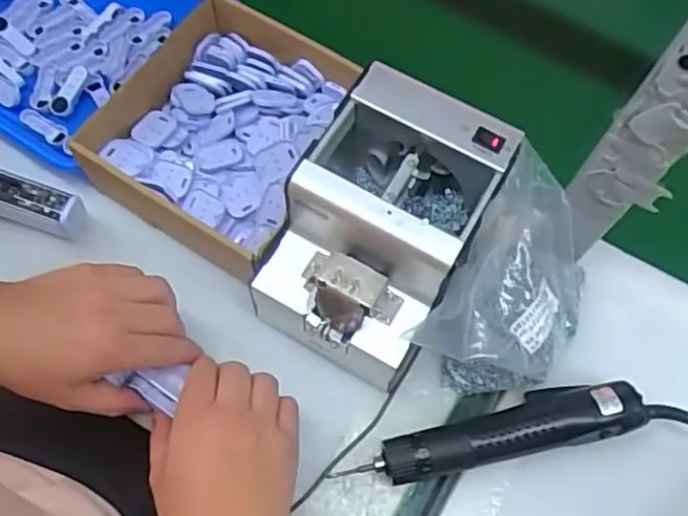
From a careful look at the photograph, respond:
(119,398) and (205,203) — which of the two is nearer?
(119,398)

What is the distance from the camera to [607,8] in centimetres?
86.2

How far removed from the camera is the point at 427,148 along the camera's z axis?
470mm

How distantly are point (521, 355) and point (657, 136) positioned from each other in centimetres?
18.0

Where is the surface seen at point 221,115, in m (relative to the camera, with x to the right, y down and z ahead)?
(-0.111, -0.130, 0.592)

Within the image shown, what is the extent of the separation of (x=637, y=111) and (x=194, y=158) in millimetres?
363

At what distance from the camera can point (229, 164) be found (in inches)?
22.61

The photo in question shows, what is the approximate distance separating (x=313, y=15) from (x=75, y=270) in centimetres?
50.4

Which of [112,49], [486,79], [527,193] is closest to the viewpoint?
[527,193]

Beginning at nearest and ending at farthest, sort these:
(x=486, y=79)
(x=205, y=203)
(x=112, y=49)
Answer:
(x=205, y=203) → (x=112, y=49) → (x=486, y=79)

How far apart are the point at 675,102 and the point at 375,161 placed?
0.737 ft

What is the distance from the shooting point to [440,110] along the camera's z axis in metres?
0.458

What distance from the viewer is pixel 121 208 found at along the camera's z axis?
0.582 metres

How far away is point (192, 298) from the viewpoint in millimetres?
546

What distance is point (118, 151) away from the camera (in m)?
0.561

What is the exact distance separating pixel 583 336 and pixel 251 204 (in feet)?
1.019

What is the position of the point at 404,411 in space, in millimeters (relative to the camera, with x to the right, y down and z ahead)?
(48, 121, 516)

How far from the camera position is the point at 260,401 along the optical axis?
455mm

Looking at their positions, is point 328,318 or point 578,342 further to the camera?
point 578,342

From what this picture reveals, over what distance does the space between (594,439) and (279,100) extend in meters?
0.383

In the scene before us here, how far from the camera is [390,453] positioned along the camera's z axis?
48.1cm

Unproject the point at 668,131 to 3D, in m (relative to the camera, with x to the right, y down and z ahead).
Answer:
(0.195, -0.076, 0.391)

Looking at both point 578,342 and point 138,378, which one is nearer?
point 138,378
